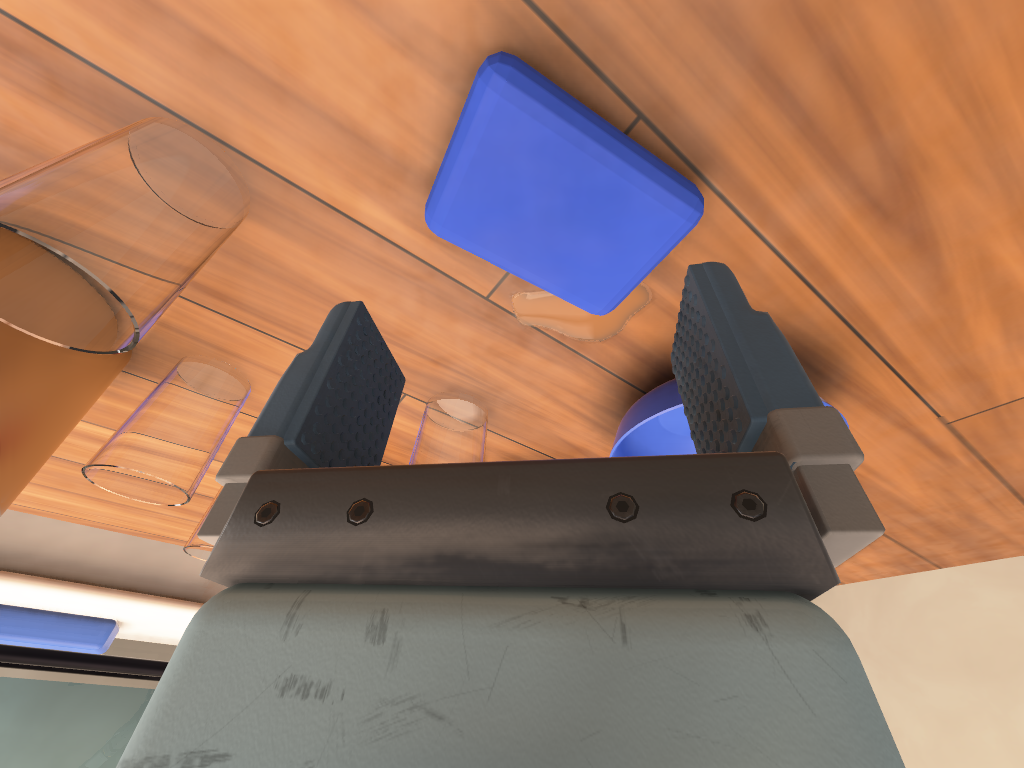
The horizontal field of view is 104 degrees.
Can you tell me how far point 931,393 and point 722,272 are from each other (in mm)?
376

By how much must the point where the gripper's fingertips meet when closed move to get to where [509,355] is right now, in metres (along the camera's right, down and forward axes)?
(-0.006, -0.006, 0.197)

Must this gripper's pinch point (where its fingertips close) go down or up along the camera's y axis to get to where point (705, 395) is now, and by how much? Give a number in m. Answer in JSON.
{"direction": "down", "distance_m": 0.020}

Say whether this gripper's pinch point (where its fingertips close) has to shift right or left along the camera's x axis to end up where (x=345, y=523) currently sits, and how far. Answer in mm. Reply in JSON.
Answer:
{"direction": "left", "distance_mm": 32}

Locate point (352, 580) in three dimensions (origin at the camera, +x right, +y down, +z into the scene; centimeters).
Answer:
(-2.5, 3.0, 6.2)

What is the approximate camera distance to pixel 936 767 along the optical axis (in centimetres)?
145.6

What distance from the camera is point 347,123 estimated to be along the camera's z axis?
205mm

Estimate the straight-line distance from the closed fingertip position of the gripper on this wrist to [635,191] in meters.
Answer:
0.11

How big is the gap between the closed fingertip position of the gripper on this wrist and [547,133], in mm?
105

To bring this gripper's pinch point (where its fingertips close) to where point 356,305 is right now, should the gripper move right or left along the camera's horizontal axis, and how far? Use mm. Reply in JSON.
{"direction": "left", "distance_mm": 51}

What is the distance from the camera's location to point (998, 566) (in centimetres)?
152.9

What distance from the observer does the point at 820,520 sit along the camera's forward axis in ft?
0.20

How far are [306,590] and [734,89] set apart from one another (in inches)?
9.76

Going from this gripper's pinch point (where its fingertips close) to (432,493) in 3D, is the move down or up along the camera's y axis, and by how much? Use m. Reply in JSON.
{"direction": "down", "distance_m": 0.036}

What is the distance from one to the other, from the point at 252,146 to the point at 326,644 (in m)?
0.26

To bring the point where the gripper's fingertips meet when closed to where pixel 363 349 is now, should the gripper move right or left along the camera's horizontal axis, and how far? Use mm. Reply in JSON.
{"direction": "left", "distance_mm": 49}

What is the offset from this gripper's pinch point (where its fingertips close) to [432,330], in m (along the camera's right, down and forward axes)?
(-0.066, -0.024, 0.181)

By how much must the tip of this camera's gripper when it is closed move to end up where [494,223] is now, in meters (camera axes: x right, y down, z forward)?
(-0.013, -0.067, 0.079)

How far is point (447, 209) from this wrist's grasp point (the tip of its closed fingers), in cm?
11.1

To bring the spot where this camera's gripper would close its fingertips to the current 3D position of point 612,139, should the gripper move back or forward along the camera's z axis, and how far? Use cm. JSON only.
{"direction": "forward", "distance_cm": 5.1}
